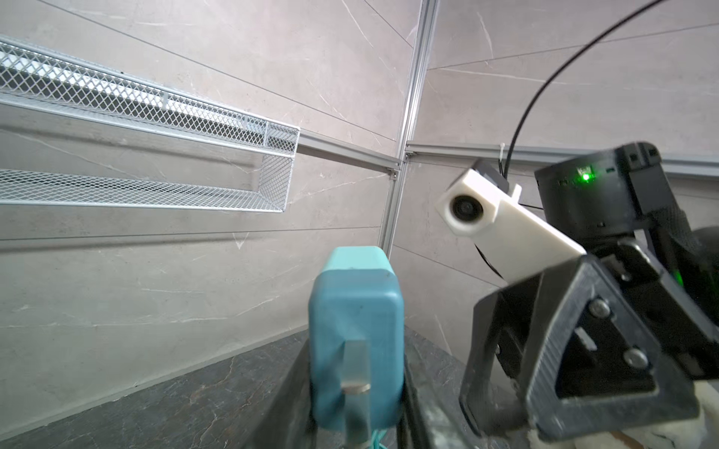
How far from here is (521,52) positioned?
580mm

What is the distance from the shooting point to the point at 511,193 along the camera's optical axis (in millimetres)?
169

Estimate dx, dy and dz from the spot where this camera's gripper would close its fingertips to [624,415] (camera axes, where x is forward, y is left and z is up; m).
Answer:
(0.002, -0.102, -0.022)

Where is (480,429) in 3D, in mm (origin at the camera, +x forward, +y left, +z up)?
(110, -53, -89)

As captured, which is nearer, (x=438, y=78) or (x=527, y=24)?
(x=527, y=24)

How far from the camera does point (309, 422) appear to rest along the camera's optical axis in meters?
0.071

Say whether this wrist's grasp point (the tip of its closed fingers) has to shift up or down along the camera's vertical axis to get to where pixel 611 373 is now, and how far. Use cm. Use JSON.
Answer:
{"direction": "down", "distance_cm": 1.8}

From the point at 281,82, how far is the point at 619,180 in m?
0.497

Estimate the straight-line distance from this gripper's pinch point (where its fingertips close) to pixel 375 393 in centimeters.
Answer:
2.4

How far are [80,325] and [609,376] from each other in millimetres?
562

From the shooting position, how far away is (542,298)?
12.7 cm

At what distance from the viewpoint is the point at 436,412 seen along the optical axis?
0.209 ft

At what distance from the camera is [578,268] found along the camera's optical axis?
0.123 meters

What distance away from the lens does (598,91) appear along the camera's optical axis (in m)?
0.489

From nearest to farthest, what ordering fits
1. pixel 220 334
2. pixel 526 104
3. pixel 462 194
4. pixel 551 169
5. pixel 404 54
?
pixel 462 194 < pixel 551 169 < pixel 220 334 < pixel 526 104 < pixel 404 54

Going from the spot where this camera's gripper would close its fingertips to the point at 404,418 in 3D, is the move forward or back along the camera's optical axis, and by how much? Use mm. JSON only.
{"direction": "back", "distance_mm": 22}

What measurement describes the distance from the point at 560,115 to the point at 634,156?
449mm

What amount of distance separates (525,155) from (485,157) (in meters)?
0.081

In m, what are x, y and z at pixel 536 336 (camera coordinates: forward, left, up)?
(0.109, -0.077, -0.051)

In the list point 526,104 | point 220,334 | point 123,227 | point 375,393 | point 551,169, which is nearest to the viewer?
point 375,393

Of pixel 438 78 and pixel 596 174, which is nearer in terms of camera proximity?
pixel 596 174

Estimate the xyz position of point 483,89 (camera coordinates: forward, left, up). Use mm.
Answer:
(634, -312, 291)

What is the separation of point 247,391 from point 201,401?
0.214 ft

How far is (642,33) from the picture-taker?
451 mm

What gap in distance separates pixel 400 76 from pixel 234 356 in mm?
758

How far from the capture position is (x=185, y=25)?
36.3 cm

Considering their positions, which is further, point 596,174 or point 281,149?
point 281,149
